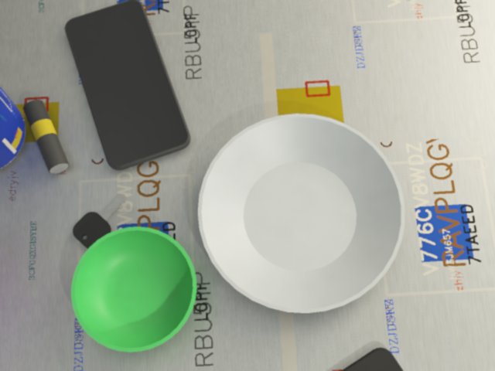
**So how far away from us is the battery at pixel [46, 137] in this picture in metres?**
0.602

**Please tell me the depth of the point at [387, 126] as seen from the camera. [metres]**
0.620

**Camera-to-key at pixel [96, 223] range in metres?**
0.594

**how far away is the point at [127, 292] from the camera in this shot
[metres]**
0.575

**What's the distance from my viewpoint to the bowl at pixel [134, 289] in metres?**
0.575

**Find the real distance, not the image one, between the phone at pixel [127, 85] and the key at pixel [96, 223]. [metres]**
0.127

